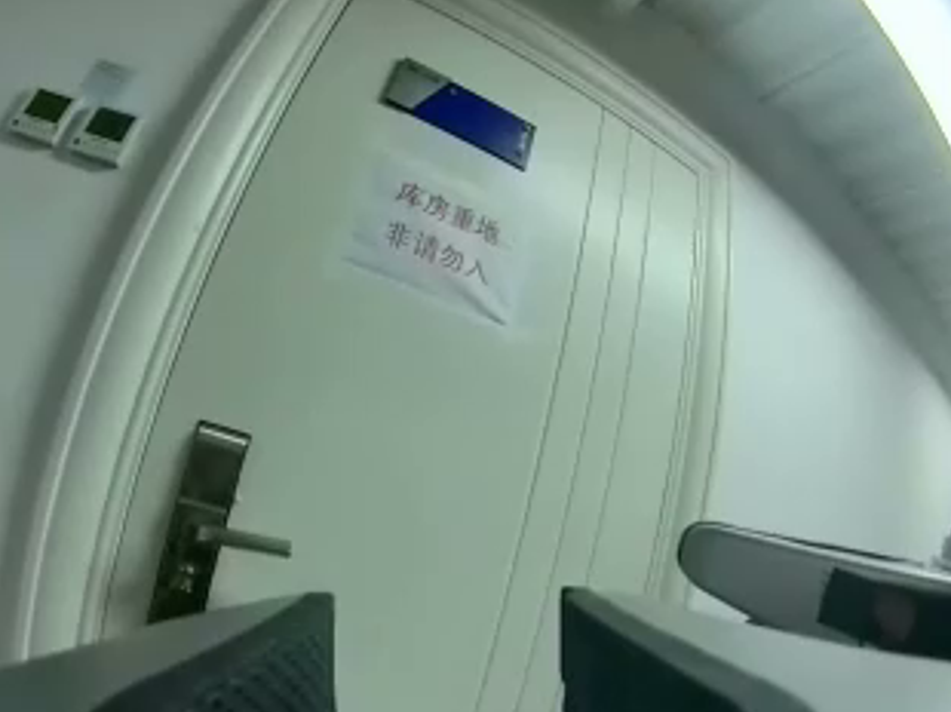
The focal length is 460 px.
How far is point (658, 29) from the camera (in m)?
1.076
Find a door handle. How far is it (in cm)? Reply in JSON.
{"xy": [216, 452], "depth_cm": 55.7}
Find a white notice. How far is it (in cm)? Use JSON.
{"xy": [434, 231], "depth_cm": 72.7}
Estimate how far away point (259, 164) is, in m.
0.633
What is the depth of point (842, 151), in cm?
133.5
